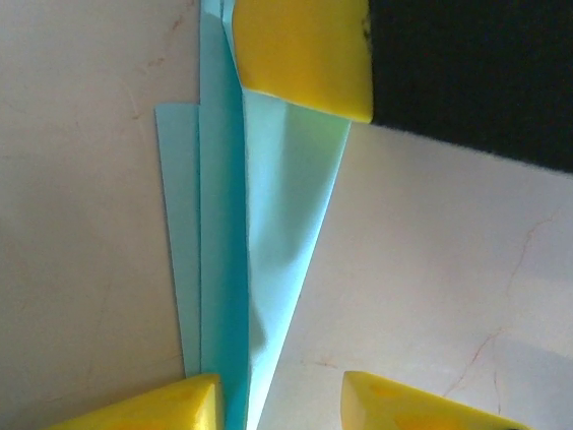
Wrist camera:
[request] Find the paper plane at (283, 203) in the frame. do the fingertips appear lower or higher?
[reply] Lower.
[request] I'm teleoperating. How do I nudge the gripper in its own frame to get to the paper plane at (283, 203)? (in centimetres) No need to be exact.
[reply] Right: 0 cm, then up: 4 cm, then forward: 3 cm.
